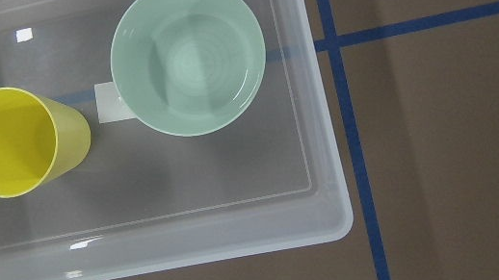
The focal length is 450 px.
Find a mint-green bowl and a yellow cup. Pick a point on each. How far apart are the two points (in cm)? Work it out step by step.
Mint-green bowl: pixel (189, 48), depth: about 38.6 cm
Yellow cup: pixel (20, 140), depth: about 36.9 cm
Difference in the image plane: about 15.8 cm
Depth difference = 38.6 - 36.9 = 1.7 cm
Total distance = sqrt(difference in the image plane^2 + depth difference^2) = sqrt(15.8^2 + 1.7^2) = 15.9 cm
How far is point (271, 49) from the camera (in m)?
0.381
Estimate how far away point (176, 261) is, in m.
0.280
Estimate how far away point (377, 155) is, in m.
0.365
